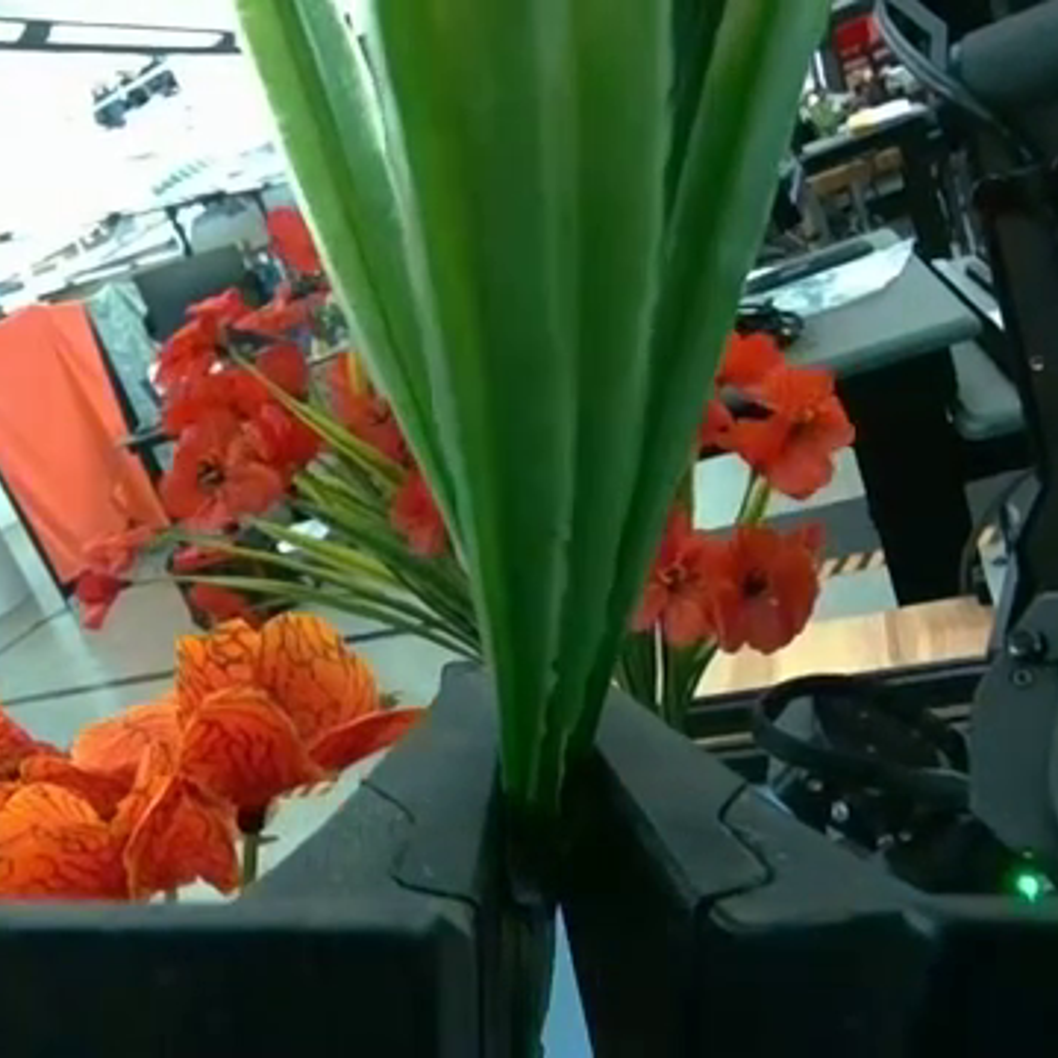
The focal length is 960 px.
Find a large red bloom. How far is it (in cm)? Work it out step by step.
Location: (789, 442)
Endpoints: (766, 475), (831, 381)
Apparent size = sqrt((831 - 766)^2 + (475 - 381)^2) = 114 px
True size ≈ 3.4 cm
Depth = focal length * true size / apparent size = 960 * 3.4 / 114 = 28.6 cm
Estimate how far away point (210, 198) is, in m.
4.850
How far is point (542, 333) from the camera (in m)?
0.067
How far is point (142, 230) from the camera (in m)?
4.851
